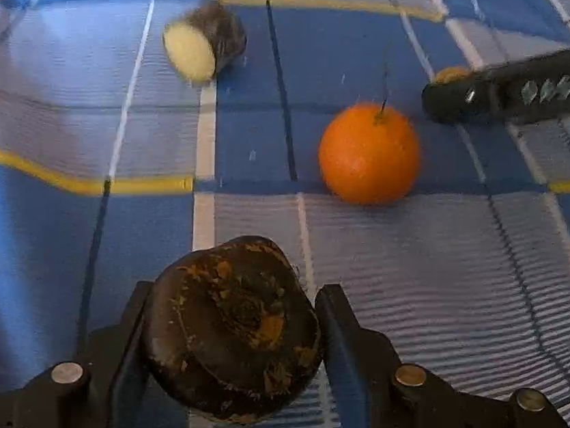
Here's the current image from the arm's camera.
How wide does the hand have to open to take the orange seen at <368, 154>? [cm] A rough figure will do. Format: JSON Answer: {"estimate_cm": 4}
The blue checked cloth seen at <446, 288> and the orange seen at <368, 154>: distance? [cm] A rough figure will do. Format: JSON Answer: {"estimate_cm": 6}
